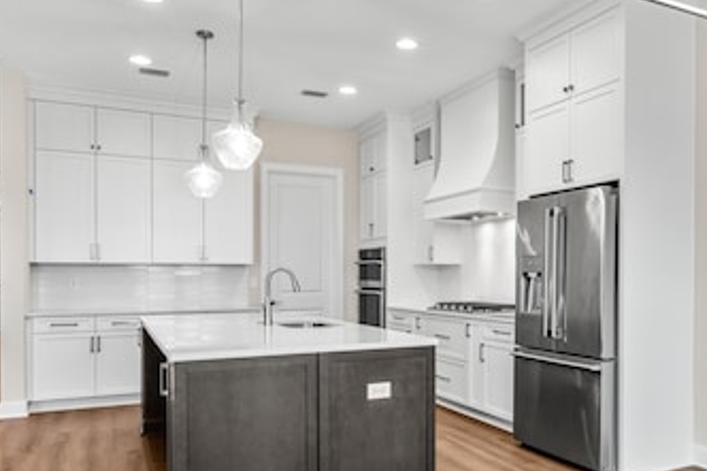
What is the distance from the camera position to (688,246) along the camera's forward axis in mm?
3776

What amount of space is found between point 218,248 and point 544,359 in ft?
12.2

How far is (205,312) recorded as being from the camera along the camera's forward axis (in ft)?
21.4

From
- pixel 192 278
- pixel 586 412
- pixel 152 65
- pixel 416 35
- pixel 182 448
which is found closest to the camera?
pixel 182 448

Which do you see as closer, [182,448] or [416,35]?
[182,448]

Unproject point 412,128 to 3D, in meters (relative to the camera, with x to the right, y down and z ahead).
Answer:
(0.65, -1.08, 6.75)

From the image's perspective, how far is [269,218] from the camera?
7135 millimetres

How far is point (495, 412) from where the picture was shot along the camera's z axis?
479 cm

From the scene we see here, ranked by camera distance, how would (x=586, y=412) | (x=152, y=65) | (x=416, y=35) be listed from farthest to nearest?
(x=152, y=65)
(x=416, y=35)
(x=586, y=412)

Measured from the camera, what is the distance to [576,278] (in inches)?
150

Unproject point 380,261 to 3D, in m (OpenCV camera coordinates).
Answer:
(0.31, 0.29, 6.73)

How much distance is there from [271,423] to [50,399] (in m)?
3.78

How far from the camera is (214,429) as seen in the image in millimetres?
2779

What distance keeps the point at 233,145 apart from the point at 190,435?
1.62m

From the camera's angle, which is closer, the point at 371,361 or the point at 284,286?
the point at 371,361

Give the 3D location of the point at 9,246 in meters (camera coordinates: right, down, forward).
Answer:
(-2.80, 0.13, 5.81)

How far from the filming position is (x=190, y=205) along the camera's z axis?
6.55 metres

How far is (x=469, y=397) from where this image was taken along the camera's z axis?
513 cm

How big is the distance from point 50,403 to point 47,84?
2785 millimetres

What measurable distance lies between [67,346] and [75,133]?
1.90 m

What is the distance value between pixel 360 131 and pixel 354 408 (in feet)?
16.0

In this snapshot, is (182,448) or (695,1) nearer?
(182,448)

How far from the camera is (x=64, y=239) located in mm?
6175
